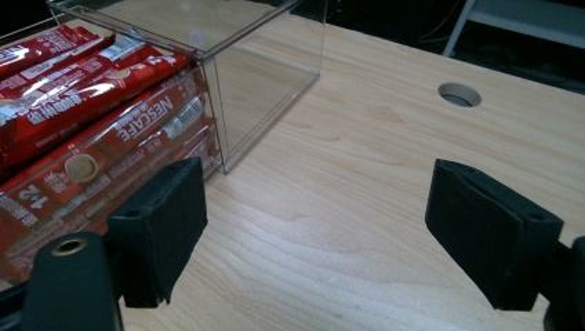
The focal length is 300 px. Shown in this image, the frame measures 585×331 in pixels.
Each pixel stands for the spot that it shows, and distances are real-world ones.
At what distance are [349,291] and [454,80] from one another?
1.023ft

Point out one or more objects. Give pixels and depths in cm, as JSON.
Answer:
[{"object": "box wall", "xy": [268, 76], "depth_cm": 25.8}, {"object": "sachets", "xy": [88, 97], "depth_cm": 15.2}]

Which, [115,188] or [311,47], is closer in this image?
[115,188]

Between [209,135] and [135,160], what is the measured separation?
2.56 inches

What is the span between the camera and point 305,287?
19.9 cm

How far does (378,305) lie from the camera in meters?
0.193

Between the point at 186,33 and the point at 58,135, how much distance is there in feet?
0.828

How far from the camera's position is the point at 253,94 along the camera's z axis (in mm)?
248

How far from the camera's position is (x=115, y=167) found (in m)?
0.167

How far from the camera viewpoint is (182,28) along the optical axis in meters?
0.345

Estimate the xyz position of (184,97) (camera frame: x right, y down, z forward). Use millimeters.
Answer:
(-71, -45, 198)

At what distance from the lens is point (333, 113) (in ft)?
1.057

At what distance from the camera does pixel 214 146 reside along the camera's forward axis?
24.2 centimetres

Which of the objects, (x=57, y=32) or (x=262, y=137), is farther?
(x=262, y=137)

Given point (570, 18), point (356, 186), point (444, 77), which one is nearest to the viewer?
point (356, 186)

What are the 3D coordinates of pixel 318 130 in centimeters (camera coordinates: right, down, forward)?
(2.6, -3.5, 30.4)

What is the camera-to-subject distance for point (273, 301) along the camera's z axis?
0.630 ft

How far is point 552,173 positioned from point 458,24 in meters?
1.559
